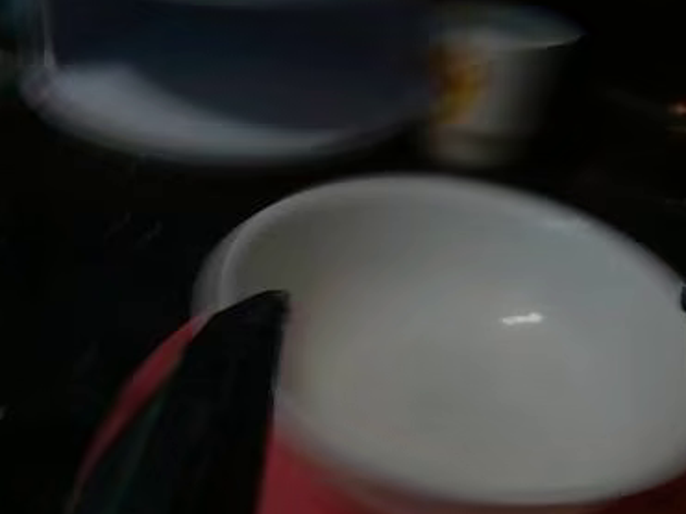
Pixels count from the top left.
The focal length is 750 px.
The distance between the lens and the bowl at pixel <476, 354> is 24.5 centimeters.
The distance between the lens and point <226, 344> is 8.9 centimeters.
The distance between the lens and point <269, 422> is 9.9 centimeters.
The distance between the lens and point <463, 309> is 25.7 centimeters.
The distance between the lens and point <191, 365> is 8.4 centimeters.
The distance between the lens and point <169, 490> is 6.9 centimeters.
